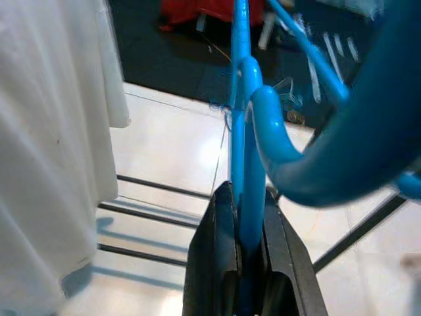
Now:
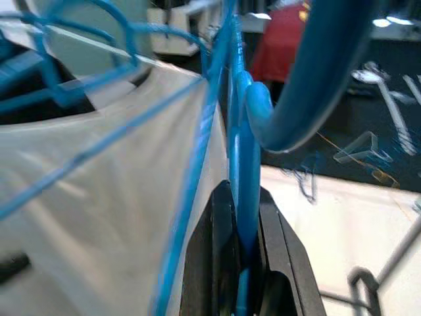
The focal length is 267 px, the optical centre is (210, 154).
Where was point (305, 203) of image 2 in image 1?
[228, 134]
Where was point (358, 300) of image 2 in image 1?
hidden
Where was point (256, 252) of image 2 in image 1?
on the gripper
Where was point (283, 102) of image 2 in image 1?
on the gripper
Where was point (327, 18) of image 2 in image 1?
on the gripper
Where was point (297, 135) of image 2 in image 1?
on the gripper
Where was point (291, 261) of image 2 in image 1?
on the gripper
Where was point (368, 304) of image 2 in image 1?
hidden
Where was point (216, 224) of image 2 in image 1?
on the gripper
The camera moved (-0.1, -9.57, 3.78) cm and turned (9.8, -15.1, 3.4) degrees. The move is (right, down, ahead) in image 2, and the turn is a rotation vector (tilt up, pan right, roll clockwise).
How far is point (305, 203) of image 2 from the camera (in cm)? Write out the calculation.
Match in image 1: (228, 134)
Lens distortion: small
With the camera's turn undone = (228, 134) rotated by (-9.8, 15.1, -3.4) degrees = (302, 177)
Shift in y = 177 − 203 = -26 px
Pixels from centre = 177 − 154 = 23 px
Depth = (focal length × move down − pixels from centre × move ahead) / shift = (267 × (-9.57) − 23 × 3.78) / (-26) = (-2555.19 − 86.94) / (-26) = -2642.13 / (-26) = 101.6 cm
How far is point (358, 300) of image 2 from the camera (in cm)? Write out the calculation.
Match in image 1: hidden, so can't triangulate
Estimated depth ≈ 75.9 cm
